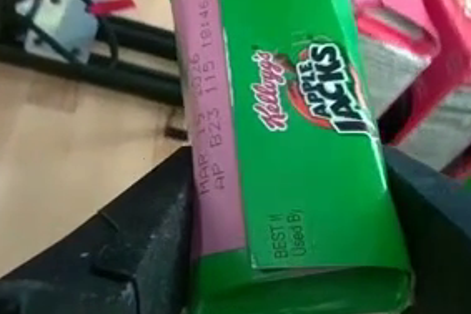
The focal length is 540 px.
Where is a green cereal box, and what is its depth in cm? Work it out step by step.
Position in the image: (285, 178)
Endpoints: (193, 160), (380, 152)
Span in pixels = √((380 − 193)² + (160 − 152)²) = 187 px
Actual span ≈ 3.1 cm
Depth = focal length × actual span / span in pixels = 540 × 3.1 / 187 = 9.0 cm
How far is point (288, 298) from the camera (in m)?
0.08
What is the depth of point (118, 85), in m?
0.47
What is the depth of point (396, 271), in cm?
8.2
